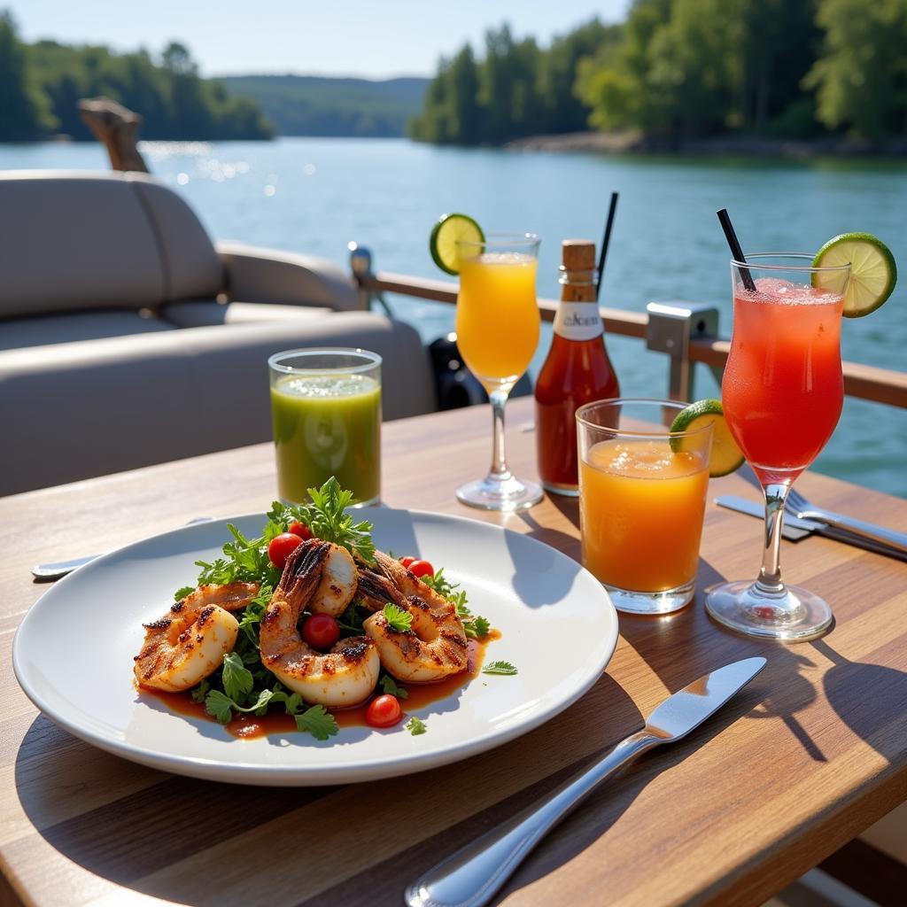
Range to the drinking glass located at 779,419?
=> ~71.0 cm
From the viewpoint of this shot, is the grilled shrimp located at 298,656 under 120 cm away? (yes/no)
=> yes
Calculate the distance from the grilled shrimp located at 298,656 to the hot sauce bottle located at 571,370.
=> ~33.7 cm
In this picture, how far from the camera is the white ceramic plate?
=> ~60.7 cm
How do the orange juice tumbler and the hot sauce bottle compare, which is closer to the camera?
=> the orange juice tumbler
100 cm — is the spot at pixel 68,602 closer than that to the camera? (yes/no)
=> yes
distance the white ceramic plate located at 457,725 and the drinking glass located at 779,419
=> ~22.9 cm
